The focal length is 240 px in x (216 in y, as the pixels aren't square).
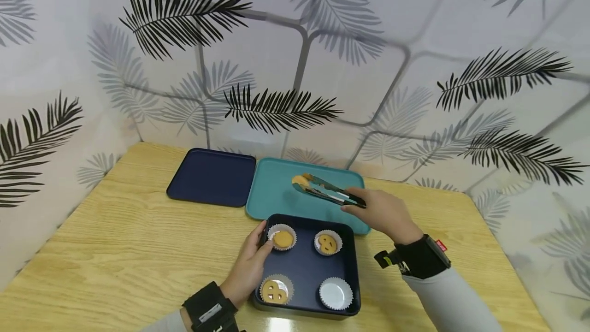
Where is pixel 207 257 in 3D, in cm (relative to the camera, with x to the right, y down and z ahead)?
(-17.0, 19.7, 46.5)

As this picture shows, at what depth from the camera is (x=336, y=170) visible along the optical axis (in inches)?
27.21

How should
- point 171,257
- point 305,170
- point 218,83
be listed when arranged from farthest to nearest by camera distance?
point 305,170 → point 218,83 → point 171,257

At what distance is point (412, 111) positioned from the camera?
520 mm

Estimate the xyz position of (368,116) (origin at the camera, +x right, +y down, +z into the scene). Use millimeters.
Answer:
(169, -127, 543)

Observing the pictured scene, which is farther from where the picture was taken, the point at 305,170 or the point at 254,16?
the point at 305,170

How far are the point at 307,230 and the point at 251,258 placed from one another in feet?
0.50

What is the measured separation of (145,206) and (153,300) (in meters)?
0.21

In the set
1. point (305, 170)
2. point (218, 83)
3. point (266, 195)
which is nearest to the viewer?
point (218, 83)

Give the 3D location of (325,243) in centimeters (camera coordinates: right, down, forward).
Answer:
(6.9, 18.7, 52.5)

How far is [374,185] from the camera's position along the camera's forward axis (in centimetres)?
69.7

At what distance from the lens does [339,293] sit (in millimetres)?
439

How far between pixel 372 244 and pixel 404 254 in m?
0.17

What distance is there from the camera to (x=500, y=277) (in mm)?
552

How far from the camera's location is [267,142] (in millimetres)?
639

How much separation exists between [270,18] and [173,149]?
445 mm

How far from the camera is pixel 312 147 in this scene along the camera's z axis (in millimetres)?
640

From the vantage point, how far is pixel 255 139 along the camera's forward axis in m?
0.64

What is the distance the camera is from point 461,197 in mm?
723

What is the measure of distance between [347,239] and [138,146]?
1.980 feet

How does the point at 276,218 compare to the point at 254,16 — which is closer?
the point at 254,16

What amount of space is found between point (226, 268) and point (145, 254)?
0.510 feet
